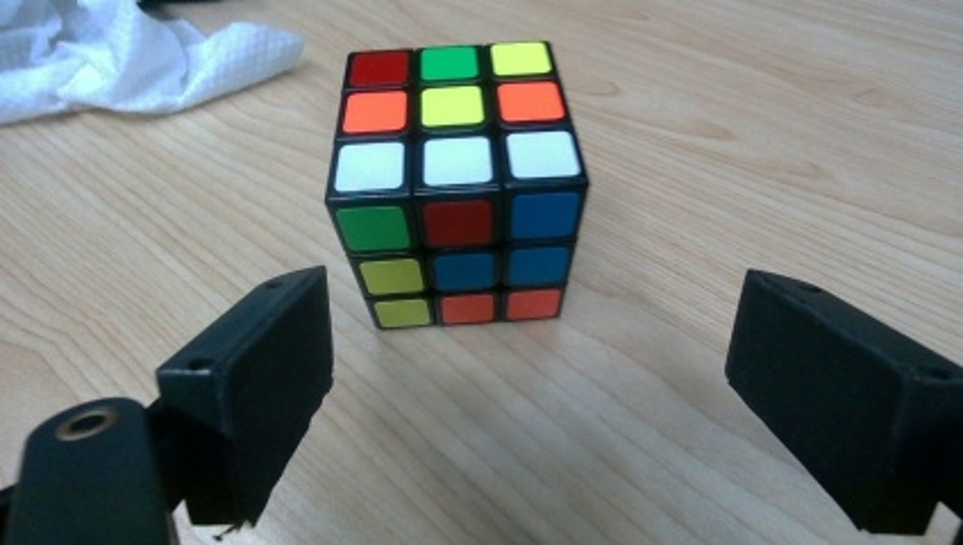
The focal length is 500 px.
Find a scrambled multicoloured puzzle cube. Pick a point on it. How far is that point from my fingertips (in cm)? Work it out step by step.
Where the fingertips would meet: at (519, 300), depth ≈ 11.2 cm
Scrambled multicoloured puzzle cube: at (459, 180), depth ≈ 10.2 cm
Forward = object depth - fingertip depth = 10.2 - 11.2 = -1.0 cm
Right of the fingertips ≈ -1.3 cm
Down from the fingertips ≈ -2.5 cm
Straight-line distance = sqrt(forward^2 + right^2 + down^2) = sqrt((-1.0)^2 + (-1.3)^2 + (-2.5)^2) = 3.0 cm
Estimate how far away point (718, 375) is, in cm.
13.7
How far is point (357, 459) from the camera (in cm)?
12.5
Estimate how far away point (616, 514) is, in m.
0.117
